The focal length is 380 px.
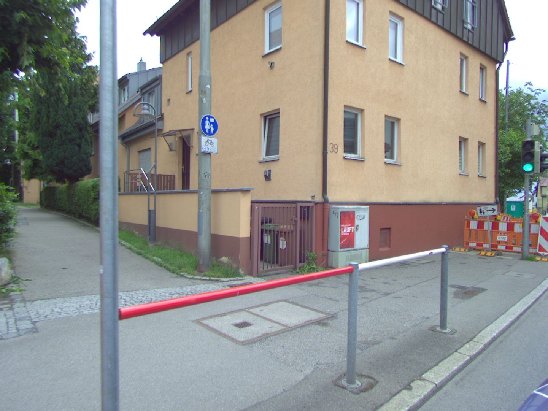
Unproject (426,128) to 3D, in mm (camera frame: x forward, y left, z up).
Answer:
(11777, -4550, 2220)

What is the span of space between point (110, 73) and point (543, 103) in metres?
24.8

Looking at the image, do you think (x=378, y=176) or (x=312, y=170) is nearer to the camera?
(x=312, y=170)

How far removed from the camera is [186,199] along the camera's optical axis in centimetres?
894

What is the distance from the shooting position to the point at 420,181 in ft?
38.0

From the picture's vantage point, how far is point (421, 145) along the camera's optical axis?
11838 mm

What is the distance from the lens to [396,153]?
11.0 metres

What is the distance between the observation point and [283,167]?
963 centimetres

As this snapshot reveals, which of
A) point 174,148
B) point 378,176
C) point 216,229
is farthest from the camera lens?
point 174,148

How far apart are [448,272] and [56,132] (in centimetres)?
1437

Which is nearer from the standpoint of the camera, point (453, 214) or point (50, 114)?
point (453, 214)

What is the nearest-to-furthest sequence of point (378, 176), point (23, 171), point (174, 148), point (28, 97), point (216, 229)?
1. point (28, 97)
2. point (216, 229)
3. point (378, 176)
4. point (174, 148)
5. point (23, 171)

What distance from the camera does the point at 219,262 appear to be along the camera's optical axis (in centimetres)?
783

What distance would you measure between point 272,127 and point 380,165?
10.1 feet

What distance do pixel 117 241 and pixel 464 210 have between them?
1130cm

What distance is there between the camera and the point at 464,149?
1402 cm

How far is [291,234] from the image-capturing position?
28.0 ft

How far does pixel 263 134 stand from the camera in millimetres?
10359

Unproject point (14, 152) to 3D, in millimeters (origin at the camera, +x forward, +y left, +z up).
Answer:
(19532, 14209, 2773)

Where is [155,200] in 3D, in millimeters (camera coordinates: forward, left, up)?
(10218, 3287, 137)

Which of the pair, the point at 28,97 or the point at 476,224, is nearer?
the point at 28,97

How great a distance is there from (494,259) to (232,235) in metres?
7.63

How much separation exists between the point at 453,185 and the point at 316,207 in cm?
657
